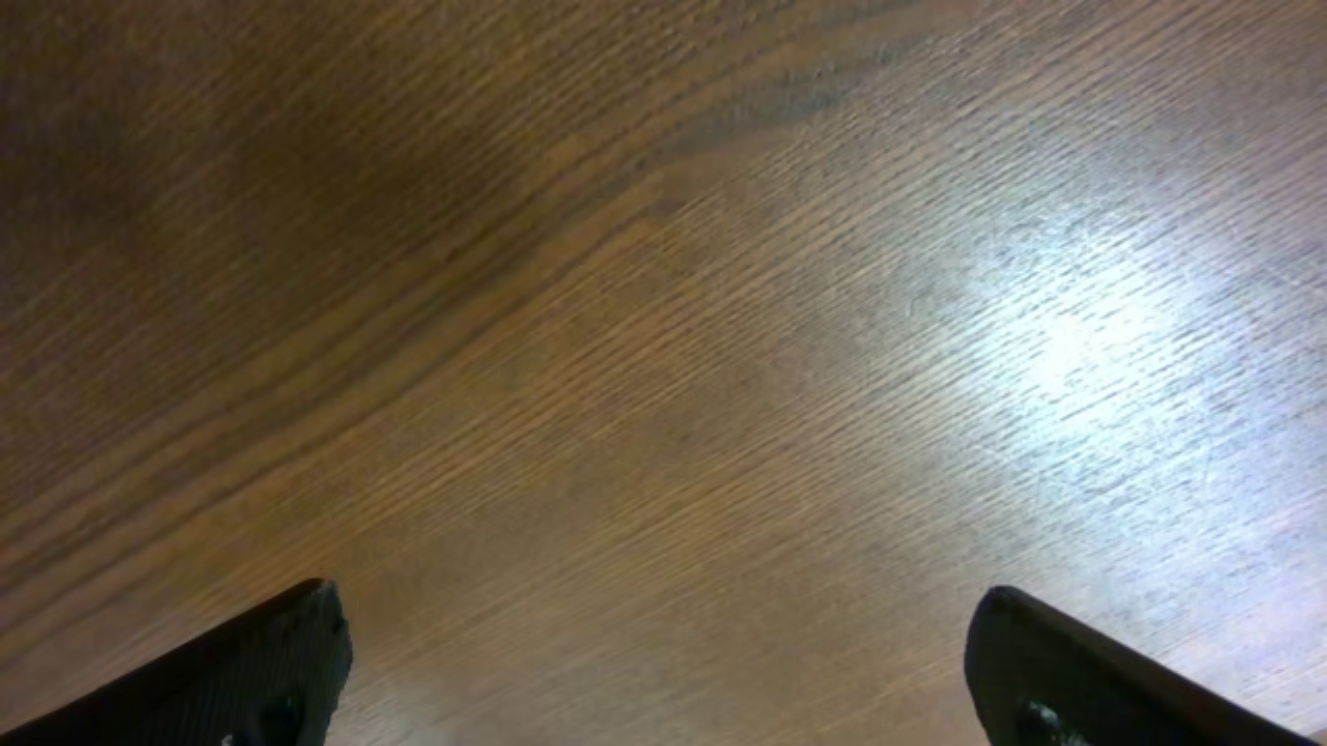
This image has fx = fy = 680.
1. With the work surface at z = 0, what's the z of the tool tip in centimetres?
about 9.0 cm
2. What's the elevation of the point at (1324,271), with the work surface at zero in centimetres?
about 0.0 cm
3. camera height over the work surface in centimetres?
about 16.5 cm
